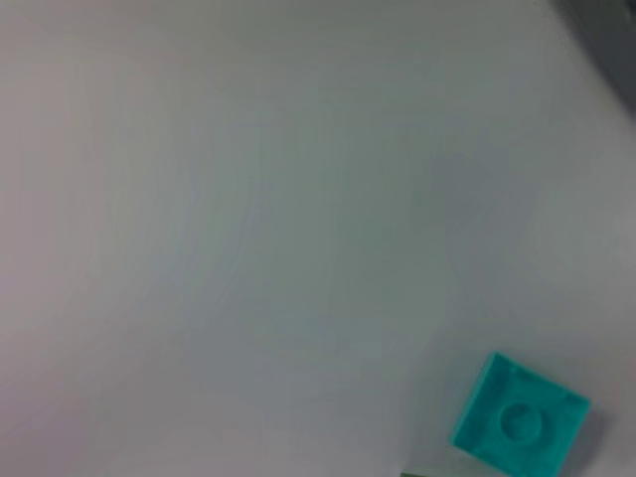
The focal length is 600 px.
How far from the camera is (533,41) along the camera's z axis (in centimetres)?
21.9

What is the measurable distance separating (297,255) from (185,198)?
4.6 centimetres

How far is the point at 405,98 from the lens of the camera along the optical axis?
0.718ft

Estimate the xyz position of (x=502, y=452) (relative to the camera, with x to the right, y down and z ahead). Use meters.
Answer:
(0.055, 0.066, 0.189)

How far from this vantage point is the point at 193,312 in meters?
0.21

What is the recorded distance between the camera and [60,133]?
8.74 inches

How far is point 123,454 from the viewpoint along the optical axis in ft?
0.66

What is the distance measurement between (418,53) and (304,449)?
145 millimetres

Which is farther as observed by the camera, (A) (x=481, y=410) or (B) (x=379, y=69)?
(B) (x=379, y=69)

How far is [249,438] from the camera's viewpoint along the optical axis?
0.20 metres

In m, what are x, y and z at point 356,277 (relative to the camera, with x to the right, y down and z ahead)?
(0.011, 0.013, 0.209)

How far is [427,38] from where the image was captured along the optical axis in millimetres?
222

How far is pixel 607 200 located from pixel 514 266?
0.04 meters

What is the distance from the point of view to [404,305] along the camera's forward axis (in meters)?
0.21

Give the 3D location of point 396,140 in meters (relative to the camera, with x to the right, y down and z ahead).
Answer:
(0.026, -0.036, 0.216)

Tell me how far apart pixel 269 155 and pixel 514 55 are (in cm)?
9.6

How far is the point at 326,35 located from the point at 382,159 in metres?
0.05

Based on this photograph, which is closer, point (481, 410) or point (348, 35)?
point (481, 410)

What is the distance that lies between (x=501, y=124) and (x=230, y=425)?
0.14 m

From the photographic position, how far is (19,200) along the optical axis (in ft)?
0.72
